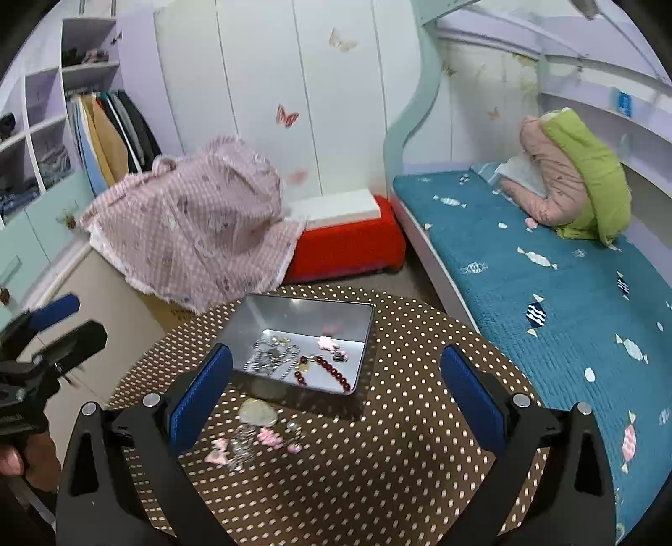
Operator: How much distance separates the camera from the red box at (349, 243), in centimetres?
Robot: About 125.8 cm
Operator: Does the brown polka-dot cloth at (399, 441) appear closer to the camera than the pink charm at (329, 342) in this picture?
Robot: Yes
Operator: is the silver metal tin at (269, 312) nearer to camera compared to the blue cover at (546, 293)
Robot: Yes
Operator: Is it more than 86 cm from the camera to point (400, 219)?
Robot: Yes
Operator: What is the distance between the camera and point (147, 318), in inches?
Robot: About 37.5 in
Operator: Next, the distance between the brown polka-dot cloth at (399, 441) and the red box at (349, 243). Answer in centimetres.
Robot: About 110.6 cm
